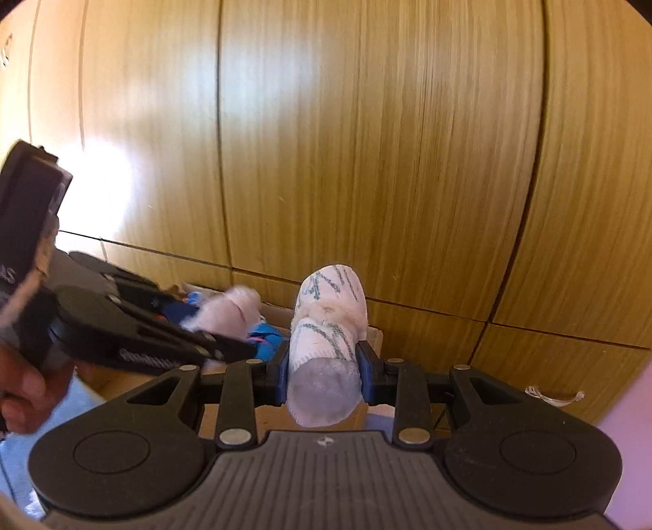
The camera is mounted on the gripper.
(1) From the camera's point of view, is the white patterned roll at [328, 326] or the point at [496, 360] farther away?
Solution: The point at [496, 360]
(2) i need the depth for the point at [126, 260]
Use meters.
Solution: 0.481 meters
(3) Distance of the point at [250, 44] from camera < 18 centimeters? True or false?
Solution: False
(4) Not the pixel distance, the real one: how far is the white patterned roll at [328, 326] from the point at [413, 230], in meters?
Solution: 0.194 meters
